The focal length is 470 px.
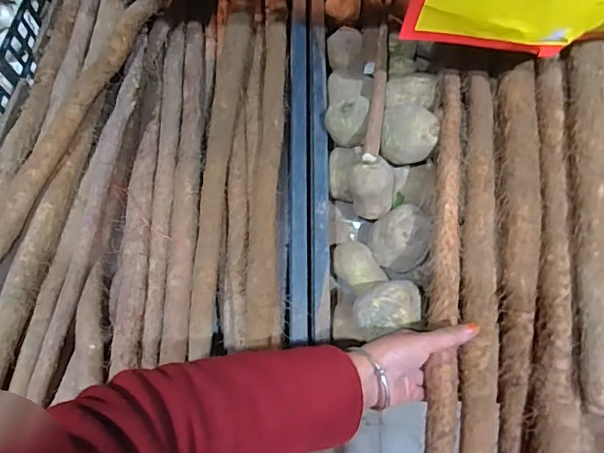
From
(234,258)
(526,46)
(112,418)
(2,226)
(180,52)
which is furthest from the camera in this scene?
(180,52)

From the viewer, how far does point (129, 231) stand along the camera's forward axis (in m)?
0.584

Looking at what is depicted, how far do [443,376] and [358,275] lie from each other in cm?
16.8

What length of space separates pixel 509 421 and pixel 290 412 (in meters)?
0.271

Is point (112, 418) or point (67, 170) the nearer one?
point (112, 418)

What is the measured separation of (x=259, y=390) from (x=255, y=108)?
461mm

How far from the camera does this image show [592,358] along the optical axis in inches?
19.27

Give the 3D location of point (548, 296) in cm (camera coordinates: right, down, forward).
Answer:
(24.1, 7.0, 53.0)

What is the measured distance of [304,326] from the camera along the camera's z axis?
0.590 meters

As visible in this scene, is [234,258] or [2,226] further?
[234,258]

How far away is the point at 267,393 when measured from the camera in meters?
0.368

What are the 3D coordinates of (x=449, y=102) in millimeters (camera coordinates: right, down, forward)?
(177, -155, 625)

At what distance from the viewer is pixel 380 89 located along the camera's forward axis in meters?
0.640

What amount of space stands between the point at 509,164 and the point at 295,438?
39.1cm

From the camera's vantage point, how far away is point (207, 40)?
75.1 cm

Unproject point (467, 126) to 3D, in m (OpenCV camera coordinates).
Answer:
(0.194, -0.122, 0.613)

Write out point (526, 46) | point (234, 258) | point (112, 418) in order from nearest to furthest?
point (112, 418)
point (526, 46)
point (234, 258)

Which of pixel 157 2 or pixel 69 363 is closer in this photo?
pixel 69 363

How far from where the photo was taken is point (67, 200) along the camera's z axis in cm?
54.6

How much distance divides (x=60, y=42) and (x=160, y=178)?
0.232 m

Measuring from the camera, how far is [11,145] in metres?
0.543

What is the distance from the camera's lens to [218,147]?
25.48 inches

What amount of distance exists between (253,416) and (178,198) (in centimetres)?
35.4
